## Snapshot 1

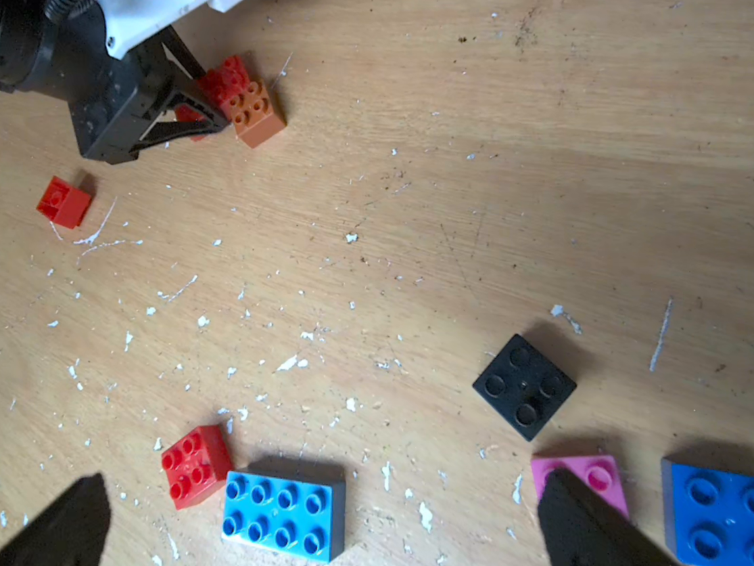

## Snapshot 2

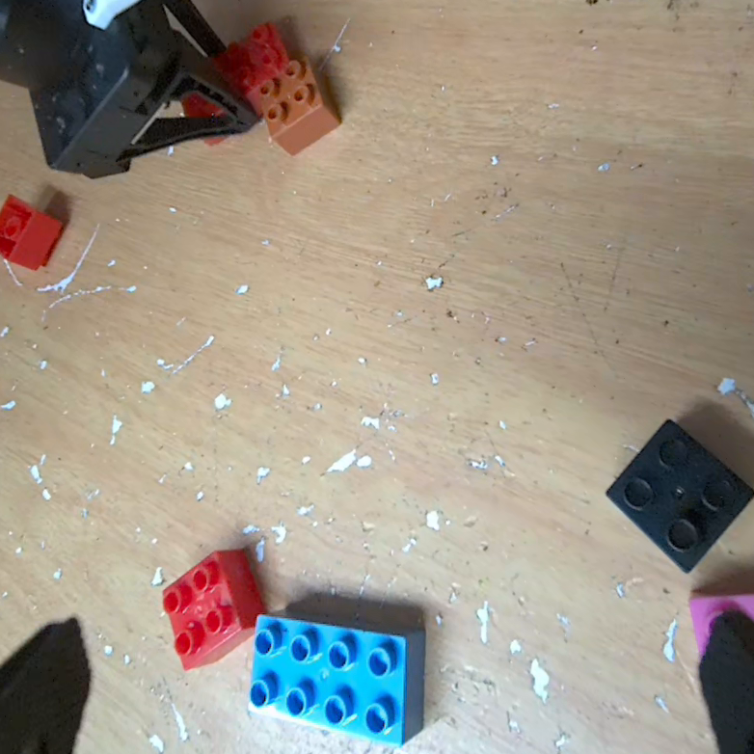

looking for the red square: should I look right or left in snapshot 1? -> left
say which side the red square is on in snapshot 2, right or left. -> left
